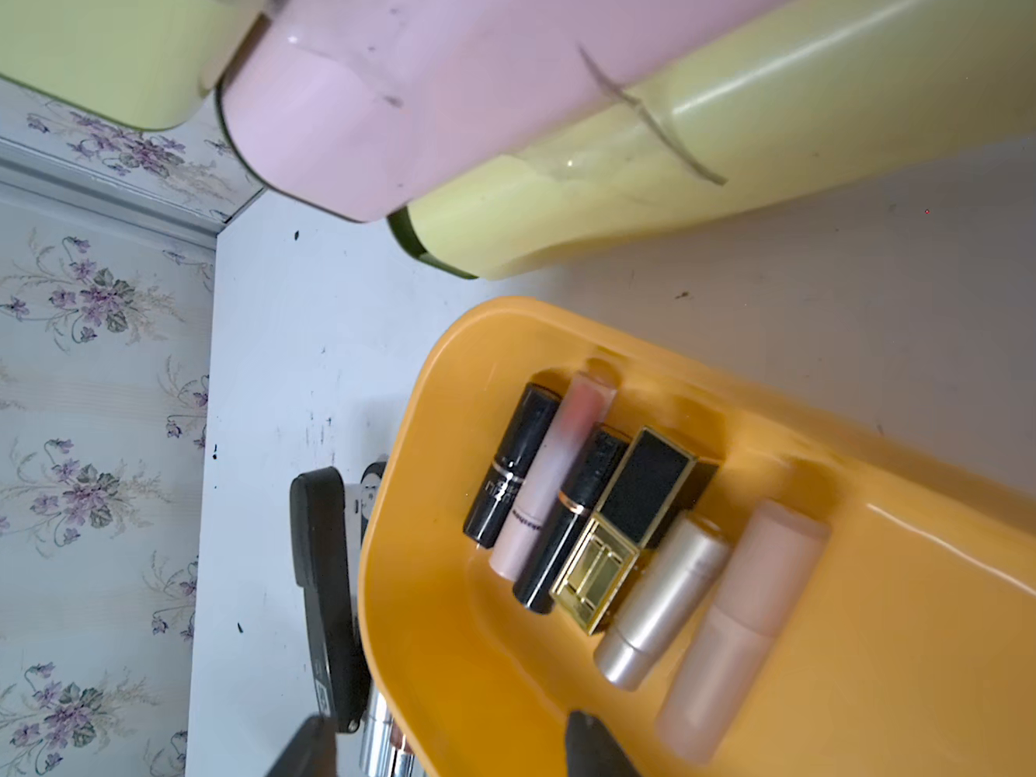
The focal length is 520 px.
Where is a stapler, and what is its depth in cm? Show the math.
Pixel: (324, 566)
Edge pixels: (312, 471), (345, 732)
Span in pixels = √((345 − 312)² + (732 − 471)²) = 263 px
Actual span ≈ 14.6 cm
Depth = focal length × actual span / span in pixels = 520 × 14.6 / 263 = 28.9 cm
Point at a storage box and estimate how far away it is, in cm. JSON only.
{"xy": [902, 712], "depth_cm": 14.6}
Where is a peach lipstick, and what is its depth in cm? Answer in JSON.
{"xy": [738, 629], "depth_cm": 16.1}
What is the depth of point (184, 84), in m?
0.14
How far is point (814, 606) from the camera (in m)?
0.16
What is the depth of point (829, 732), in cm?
15.9
